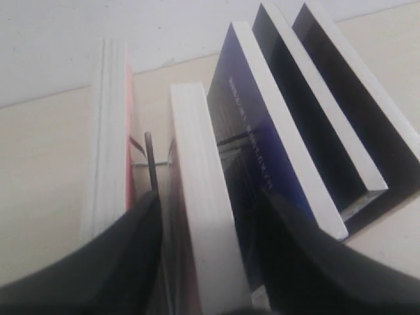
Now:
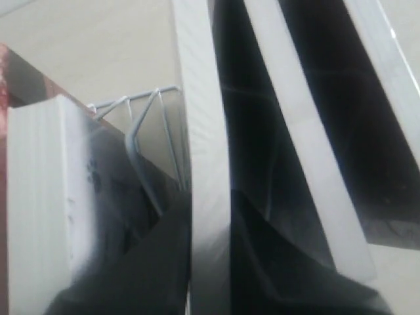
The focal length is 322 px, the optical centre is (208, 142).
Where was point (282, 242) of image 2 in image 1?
on the gripper
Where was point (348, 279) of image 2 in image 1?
on the gripper
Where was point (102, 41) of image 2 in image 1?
[136, 120]
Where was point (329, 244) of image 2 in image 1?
[359, 171]
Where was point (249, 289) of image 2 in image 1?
on the gripper
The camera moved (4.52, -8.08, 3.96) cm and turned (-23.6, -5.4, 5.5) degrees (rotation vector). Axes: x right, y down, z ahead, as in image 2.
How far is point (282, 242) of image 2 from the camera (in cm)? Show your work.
Match in image 1: it moves with the camera, so can't triangulate
Depth ≈ 8.1 cm
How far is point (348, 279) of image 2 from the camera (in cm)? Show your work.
Match in image 1: it moves with the camera, so can't triangulate
Depth ≈ 6.2 cm
